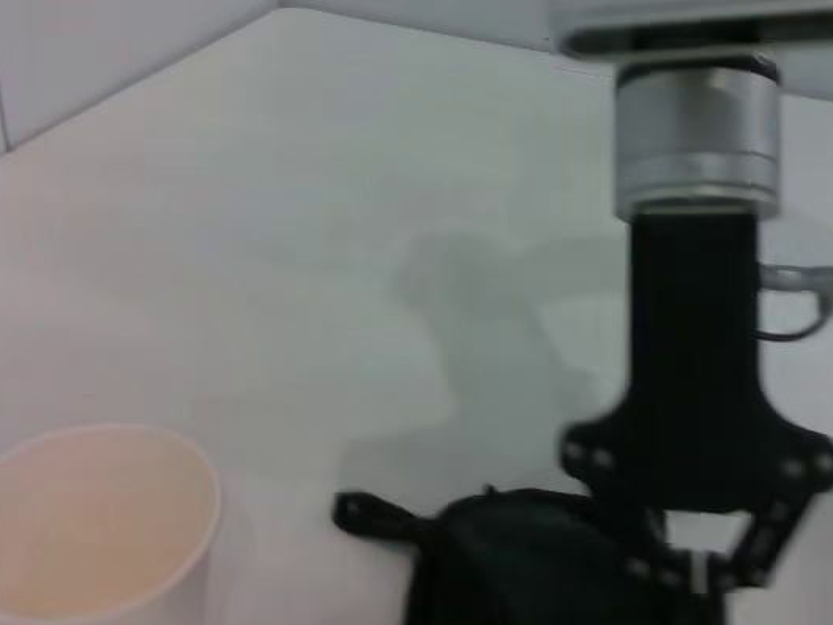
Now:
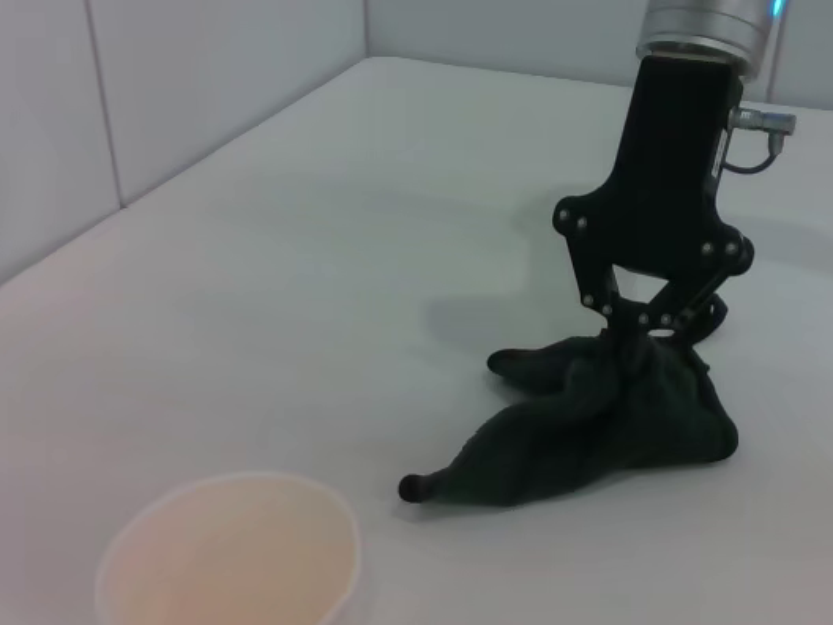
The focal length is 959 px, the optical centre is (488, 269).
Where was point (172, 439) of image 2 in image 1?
[46, 391]
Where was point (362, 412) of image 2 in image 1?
[249, 368]
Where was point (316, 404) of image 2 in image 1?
[201, 359]
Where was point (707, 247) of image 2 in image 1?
moved
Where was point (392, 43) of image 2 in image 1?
out of view
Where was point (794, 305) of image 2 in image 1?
hidden
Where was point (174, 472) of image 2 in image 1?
[45, 425]
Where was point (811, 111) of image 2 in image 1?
hidden
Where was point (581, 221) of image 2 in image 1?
moved
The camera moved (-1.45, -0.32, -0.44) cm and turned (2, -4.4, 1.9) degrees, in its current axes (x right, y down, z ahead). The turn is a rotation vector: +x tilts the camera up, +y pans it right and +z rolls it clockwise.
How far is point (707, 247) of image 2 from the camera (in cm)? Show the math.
Match in image 1: it moved, so can't triangulate
Depth ≈ 39.7 cm
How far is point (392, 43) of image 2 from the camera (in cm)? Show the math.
Match in image 1: out of view, so can't triangulate
Depth ≈ 95.2 cm
